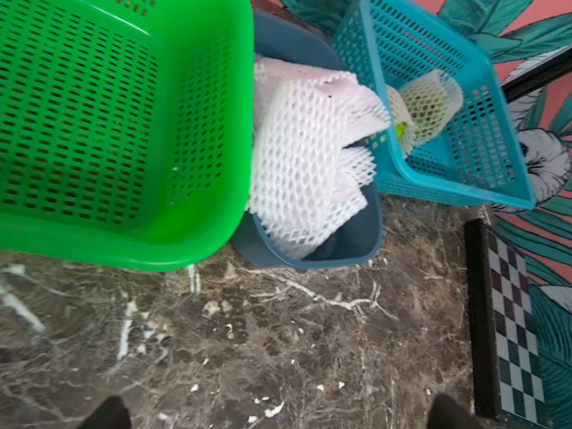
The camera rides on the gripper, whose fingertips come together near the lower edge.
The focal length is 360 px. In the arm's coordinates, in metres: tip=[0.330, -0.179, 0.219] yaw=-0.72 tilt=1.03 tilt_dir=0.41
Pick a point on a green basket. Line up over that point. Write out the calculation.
Green basket: at (13, 51)
Where the gripper would land: (102, 394)
Error right in the image ≈ -0.105 m
Error up in the image ≈ 0.220 m
Image right, in the arm's axes = (cos(yaw), sin(yaw)) = (cos(-0.72), sin(-0.72)) = (0.752, -0.659)
Image up, in the arm's axes = (-sin(yaw), cos(yaw)) = (0.659, 0.752)
Move = error right × image right + error up × image up = -0.105 × (0.752, -0.659) + 0.220 × (0.659, 0.752) = (0.066, 0.235) m
Target = tip + move = (0.330, -0.179) + (0.066, 0.235) = (0.396, 0.056) m
Length of the move = √(0.066² + 0.235²) = 0.244 m
Already lined up (within 0.02 m)? 0.244 ≥ 0.02, so no
